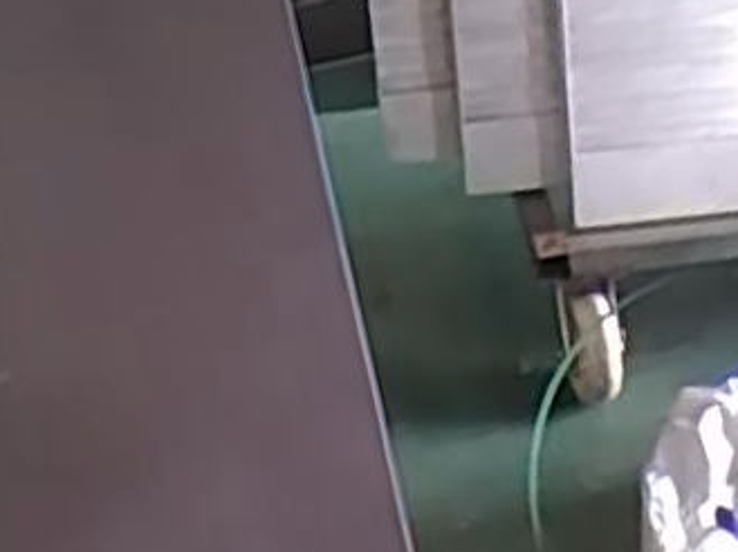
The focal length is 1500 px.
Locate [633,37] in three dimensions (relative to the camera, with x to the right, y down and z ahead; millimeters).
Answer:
(311, -281, 1751)

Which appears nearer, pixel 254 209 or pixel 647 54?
pixel 647 54

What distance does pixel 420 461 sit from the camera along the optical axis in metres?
1.779

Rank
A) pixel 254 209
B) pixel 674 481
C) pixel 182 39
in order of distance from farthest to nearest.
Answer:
pixel 254 209
pixel 182 39
pixel 674 481

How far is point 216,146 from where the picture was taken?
183.5cm

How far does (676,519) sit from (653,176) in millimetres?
482

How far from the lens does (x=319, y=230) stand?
2017 mm

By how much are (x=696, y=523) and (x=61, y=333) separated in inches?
30.67

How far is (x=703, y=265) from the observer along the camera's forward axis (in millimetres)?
1782

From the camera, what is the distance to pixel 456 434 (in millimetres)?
1837

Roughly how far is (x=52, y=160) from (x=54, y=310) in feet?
0.637

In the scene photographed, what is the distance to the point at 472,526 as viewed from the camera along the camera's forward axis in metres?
1.689

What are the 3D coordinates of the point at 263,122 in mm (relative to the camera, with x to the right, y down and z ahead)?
(-131, -192, 1896)

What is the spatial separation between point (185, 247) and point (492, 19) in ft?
1.557

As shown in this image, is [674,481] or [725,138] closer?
[674,481]

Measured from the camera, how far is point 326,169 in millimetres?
2029

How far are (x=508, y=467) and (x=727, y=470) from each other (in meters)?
0.317

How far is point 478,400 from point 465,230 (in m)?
0.256

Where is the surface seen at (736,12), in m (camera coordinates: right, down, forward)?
(0.440, -0.315, 1.773)

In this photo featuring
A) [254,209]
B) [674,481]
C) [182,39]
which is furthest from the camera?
[254,209]

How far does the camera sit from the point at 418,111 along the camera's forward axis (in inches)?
77.34

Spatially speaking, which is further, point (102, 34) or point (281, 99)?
point (281, 99)

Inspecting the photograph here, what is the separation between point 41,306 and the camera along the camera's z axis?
175.8 cm
